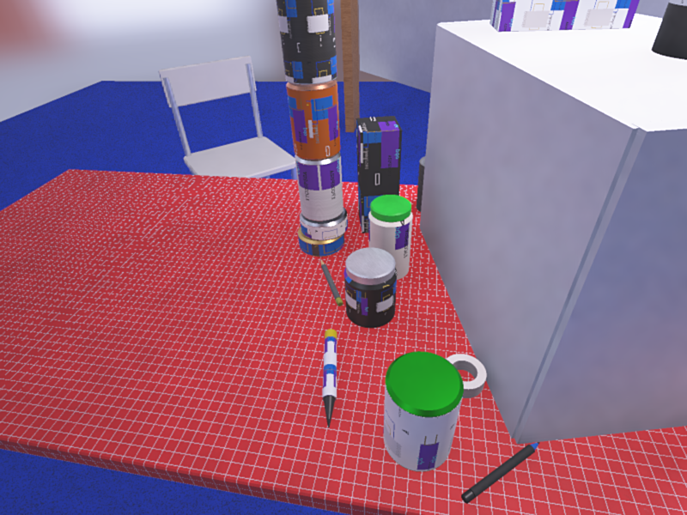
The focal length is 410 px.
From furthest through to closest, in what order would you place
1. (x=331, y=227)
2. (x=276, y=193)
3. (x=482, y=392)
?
(x=276, y=193) → (x=331, y=227) → (x=482, y=392)

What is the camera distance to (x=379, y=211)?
597 millimetres

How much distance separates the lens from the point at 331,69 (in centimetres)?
55.8

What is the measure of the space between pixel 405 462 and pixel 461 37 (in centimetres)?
49.1

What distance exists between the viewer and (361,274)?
1.749ft

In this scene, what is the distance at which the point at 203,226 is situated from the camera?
0.83 metres

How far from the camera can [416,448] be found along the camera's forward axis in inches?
15.55

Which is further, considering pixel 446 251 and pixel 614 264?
pixel 446 251

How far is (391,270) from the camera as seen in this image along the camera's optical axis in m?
0.54

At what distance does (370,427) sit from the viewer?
467mm

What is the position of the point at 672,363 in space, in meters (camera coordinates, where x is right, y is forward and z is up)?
(0.306, 0.377, -0.098)

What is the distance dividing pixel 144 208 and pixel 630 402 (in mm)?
919

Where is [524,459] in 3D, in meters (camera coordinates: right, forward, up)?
(0.189, 0.425, -0.212)

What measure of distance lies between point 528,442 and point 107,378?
0.52 meters

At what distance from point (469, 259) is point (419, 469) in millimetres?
259

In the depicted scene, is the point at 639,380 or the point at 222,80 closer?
the point at 639,380

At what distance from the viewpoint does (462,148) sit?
52.2 cm
